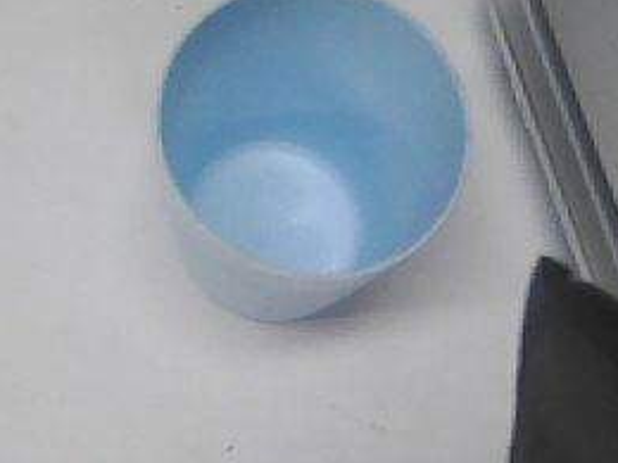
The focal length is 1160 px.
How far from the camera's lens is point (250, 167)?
35.7 cm

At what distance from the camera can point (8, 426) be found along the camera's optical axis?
0.321 metres

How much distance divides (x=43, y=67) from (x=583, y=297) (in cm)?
27.4

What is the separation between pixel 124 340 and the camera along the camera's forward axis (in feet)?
1.095

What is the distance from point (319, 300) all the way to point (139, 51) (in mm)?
110

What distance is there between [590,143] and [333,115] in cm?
7.2

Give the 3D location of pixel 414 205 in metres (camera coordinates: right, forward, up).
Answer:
(0.028, 0.317, 0.007)

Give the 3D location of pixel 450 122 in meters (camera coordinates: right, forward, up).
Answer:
(0.035, 0.288, 0.027)

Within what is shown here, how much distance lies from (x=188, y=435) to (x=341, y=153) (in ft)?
0.304

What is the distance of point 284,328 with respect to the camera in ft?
1.127

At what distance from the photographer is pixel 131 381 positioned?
0.330 m

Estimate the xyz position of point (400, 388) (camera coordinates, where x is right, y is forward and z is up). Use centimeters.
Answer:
(2.6, 34.2, -4.4)

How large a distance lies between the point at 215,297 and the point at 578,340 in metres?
0.235

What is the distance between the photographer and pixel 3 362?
1.070 ft

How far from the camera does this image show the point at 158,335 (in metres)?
0.336

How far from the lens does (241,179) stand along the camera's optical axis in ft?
1.166

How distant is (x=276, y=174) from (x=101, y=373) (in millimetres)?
80

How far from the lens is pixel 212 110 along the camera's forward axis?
1.072 feet
